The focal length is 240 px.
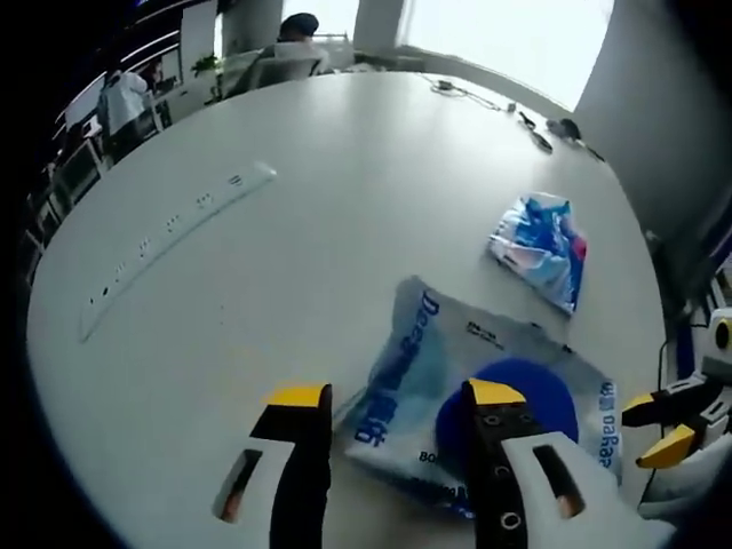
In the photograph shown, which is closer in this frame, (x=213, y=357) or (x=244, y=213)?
(x=213, y=357)

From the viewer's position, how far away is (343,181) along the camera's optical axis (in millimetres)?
233

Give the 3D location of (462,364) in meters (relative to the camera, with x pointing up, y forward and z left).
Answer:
(-0.048, 0.133, -0.043)

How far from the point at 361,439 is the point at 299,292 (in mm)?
102

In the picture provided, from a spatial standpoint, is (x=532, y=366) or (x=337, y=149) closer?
(x=532, y=366)

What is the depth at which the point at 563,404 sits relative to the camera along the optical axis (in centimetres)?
12.2

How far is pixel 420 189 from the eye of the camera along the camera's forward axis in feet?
0.796

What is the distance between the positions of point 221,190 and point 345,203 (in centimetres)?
14.9

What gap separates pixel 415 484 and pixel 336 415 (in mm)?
58

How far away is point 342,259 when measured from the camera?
0.177 meters

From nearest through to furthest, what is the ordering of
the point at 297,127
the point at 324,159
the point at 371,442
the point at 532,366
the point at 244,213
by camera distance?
the point at 371,442 < the point at 532,366 < the point at 244,213 < the point at 324,159 < the point at 297,127

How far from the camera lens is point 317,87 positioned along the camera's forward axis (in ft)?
1.621

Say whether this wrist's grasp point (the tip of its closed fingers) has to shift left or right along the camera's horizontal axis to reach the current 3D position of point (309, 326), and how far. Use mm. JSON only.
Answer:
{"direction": "left", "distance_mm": 48}

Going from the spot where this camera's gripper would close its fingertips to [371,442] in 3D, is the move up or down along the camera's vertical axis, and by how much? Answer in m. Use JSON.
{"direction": "down", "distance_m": 0.029}

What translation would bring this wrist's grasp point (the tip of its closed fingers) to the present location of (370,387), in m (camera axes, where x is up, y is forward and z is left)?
(-0.001, -0.014, 0.007)

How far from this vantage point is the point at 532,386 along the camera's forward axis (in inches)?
5.05

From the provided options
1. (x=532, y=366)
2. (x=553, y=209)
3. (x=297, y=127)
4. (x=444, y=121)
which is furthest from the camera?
(x=444, y=121)

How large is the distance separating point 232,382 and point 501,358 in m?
0.170

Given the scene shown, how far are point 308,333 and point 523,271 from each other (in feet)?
0.573

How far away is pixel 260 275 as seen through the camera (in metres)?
0.159

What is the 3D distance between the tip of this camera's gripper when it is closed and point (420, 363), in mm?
21

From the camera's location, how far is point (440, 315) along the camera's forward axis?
143mm

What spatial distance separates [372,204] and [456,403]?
7.03 inches

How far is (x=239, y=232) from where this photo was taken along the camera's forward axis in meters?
0.178

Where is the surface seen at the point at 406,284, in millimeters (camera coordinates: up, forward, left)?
(-1, 136, -10)

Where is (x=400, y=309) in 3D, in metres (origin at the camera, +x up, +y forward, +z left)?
(-0.015, 0.128, -0.006)

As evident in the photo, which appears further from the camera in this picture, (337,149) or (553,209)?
(337,149)
